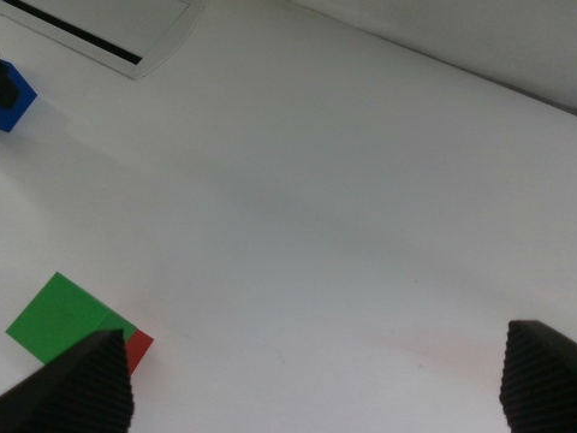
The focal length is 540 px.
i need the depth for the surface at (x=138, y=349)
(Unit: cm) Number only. 43.2
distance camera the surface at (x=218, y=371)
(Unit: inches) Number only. 17.0
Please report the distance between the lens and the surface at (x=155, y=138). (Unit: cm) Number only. 52.5
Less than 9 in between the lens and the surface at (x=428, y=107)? no
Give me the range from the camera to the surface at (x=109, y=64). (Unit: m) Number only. 0.564
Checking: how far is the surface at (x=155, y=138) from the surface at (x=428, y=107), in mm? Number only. 263
